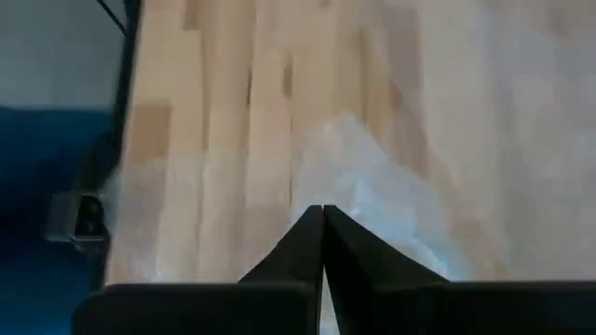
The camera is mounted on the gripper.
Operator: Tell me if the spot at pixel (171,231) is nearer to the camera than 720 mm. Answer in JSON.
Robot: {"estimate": true}
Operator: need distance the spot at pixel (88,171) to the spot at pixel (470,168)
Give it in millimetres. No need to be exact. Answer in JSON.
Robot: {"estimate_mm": 354}
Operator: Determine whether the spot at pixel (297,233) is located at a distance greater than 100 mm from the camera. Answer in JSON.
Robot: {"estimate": false}
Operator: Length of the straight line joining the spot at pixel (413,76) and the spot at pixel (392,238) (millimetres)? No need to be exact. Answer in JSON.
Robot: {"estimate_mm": 157}
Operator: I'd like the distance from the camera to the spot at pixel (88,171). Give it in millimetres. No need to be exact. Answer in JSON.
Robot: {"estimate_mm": 282}
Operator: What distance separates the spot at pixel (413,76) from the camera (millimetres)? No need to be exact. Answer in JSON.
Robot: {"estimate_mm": 294}
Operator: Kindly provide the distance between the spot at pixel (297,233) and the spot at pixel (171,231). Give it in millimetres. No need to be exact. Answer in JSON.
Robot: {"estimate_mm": 248}
